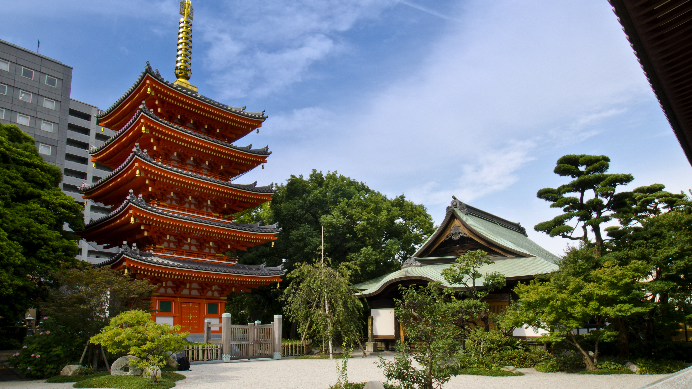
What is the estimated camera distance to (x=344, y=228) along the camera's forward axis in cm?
2800

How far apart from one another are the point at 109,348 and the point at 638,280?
15033mm

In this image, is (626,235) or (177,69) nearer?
(626,235)

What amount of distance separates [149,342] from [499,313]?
13.9 metres

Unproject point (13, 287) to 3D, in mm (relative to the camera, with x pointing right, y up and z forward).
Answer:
(-10198, -2855, 13391)

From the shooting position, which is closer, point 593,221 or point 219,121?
point 593,221

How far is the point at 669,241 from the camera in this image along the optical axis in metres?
13.3

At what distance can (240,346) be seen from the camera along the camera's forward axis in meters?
17.6

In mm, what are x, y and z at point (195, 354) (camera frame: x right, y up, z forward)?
(-5543, -5911, 16109)

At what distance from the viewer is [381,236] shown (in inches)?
1176

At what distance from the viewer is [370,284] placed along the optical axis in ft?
75.3

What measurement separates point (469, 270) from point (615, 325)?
492 centimetres

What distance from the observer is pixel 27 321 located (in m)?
22.5

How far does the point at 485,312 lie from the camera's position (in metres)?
15.9

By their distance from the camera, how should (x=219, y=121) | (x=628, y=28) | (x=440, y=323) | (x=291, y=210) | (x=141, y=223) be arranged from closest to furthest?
(x=628, y=28) < (x=440, y=323) < (x=141, y=223) < (x=219, y=121) < (x=291, y=210)

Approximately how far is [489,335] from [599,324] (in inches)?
128

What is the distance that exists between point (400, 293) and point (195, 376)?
284 inches

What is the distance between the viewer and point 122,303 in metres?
13.6

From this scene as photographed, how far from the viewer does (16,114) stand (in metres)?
38.7

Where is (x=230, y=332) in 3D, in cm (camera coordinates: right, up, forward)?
(-454, -542, 1719)

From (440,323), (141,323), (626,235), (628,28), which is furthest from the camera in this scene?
(626,235)

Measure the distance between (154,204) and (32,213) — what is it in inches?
192

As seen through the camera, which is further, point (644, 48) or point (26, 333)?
point (26, 333)
